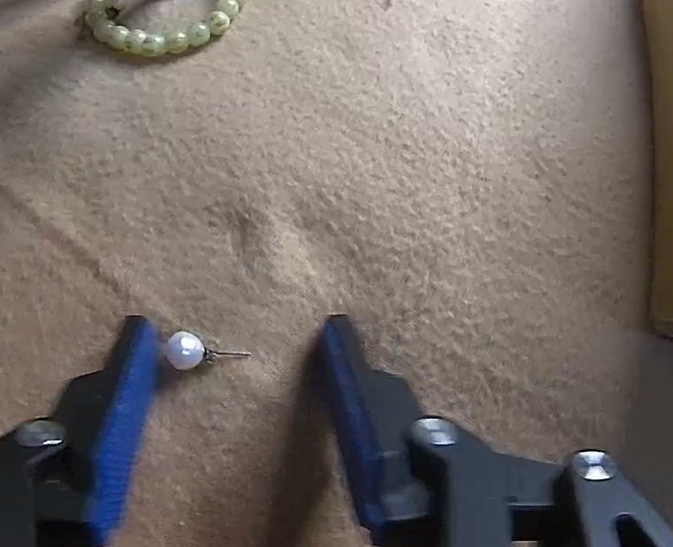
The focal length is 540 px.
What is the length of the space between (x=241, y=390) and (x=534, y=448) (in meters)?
0.071

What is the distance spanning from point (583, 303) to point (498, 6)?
10.9 cm

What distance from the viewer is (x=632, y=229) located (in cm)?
14.3

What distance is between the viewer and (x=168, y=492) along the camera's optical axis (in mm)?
109

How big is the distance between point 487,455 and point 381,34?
13.2 cm

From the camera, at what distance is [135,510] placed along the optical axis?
0.351ft

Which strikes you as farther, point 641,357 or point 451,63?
point 451,63

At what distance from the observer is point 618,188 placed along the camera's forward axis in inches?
5.81

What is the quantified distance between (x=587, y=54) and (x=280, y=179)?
0.397 ft

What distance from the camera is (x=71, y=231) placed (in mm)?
128

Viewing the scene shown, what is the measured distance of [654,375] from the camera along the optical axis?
128mm

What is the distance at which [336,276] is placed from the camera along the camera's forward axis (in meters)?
0.131

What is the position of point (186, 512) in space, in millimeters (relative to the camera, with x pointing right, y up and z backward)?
(-30, -54, -108)

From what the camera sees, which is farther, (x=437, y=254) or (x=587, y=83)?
(x=587, y=83)

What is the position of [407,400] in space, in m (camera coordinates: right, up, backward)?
(0.013, -0.023, -0.096)

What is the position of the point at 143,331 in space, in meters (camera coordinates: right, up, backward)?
(-0.041, -0.013, -0.112)

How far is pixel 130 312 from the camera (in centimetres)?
12.3

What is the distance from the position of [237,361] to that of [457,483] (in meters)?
0.063

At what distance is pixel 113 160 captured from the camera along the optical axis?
5.39 inches

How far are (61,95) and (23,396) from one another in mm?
92
